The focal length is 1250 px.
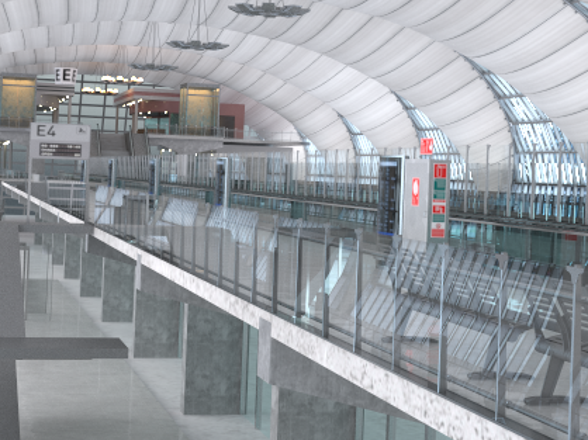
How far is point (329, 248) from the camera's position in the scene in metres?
11.5

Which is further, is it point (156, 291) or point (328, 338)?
point (156, 291)

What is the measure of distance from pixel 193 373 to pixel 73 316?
20.9 m

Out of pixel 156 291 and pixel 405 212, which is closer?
pixel 405 212

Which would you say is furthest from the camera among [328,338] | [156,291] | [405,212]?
[156,291]

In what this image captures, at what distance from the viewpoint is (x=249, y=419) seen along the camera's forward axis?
33252 millimetres

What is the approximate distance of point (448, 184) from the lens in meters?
18.7

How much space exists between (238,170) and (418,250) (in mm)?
35029

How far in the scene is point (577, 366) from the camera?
690 centimetres

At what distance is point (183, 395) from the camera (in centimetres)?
3385

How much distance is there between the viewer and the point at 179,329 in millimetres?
43652

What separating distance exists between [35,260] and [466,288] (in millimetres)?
44931

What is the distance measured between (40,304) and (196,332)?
1978 centimetres

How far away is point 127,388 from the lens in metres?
36.8

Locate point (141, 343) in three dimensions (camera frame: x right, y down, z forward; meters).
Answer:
(-5.30, 4.28, 43.47)

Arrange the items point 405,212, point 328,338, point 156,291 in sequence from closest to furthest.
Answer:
point 328,338 < point 405,212 < point 156,291

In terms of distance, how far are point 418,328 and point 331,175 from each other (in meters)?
24.0

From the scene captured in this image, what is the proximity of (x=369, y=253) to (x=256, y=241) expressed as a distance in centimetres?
404

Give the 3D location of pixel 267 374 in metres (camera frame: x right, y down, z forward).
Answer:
(-0.28, 1.68, 13.65)

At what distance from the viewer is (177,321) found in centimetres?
4376

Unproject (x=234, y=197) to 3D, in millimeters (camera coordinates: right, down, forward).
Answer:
(-1804, -685, 37575)

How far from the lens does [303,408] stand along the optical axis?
79.4ft
